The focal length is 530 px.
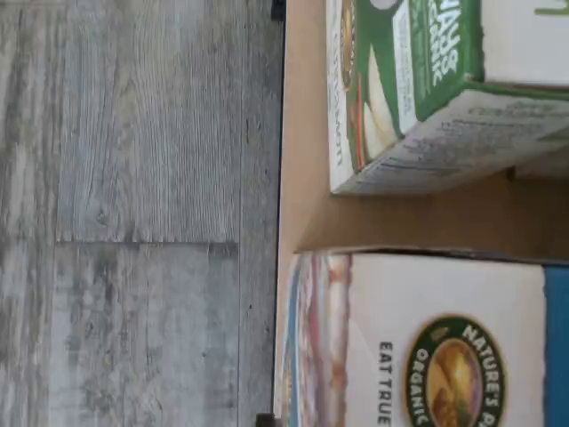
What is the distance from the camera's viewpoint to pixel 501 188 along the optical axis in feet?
1.057

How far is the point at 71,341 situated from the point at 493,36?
13.92 inches

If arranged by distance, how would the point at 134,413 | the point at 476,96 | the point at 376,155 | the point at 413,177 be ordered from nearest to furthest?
the point at 476,96 < the point at 376,155 < the point at 413,177 < the point at 134,413

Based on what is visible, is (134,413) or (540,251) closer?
(540,251)

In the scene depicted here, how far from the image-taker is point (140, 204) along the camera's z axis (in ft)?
1.291

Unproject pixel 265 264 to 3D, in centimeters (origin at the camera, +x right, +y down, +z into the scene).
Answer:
(-2.0, 3.0, 39.4)

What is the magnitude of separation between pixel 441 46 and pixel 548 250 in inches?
8.99

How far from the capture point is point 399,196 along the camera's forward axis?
31.4cm

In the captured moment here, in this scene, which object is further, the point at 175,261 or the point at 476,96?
the point at 175,261

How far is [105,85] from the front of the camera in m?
0.400

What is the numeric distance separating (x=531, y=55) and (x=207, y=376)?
0.324m

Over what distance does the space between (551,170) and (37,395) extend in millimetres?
362

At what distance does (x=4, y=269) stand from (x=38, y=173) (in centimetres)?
7.3

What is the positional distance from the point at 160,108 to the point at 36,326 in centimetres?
17.9

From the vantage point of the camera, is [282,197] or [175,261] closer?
[282,197]

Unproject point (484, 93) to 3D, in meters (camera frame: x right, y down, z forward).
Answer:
(0.044, -0.030, 0.124)

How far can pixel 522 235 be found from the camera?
0.320m

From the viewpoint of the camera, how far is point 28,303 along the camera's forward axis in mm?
384

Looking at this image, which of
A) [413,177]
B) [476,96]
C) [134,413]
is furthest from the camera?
[134,413]

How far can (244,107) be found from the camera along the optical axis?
404 millimetres

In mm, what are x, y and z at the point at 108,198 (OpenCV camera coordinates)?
(-134, -18, 393)

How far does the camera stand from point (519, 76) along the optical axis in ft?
0.394

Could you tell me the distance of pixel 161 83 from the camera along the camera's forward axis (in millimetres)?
402
